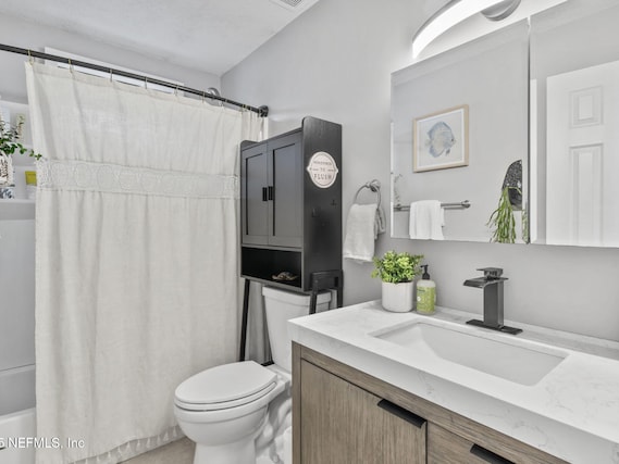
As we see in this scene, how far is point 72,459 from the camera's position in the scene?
1706 mm

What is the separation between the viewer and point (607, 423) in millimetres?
596

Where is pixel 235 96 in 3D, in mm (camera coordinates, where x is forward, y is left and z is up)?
(2718, 577, 1064)

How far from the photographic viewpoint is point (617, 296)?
3.22 ft

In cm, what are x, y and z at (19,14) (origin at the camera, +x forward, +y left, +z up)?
(206, 171, 129)

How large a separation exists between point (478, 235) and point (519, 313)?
0.30 m

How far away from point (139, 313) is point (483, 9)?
6.77 ft

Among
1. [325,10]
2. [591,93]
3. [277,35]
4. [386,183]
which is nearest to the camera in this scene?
[591,93]

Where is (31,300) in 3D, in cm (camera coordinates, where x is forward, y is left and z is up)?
(218, 174, -43)

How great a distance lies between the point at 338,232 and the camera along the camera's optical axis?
71.9 inches

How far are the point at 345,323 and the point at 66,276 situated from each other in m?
1.40

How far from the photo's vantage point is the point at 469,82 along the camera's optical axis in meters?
1.26

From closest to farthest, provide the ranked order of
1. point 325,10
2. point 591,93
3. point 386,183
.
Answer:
1. point 591,93
2. point 386,183
3. point 325,10

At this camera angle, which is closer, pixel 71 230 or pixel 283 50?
pixel 71 230

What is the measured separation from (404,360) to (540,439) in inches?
12.0

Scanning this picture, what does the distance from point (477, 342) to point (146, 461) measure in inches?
71.4

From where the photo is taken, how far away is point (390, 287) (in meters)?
1.38

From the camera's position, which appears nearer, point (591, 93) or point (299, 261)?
point (591, 93)

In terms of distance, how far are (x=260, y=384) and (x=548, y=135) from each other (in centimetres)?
154

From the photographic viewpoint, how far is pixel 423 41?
52.5 inches

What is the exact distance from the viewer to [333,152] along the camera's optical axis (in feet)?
5.87

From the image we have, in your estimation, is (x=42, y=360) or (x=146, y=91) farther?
(x=146, y=91)

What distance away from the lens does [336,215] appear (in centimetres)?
182
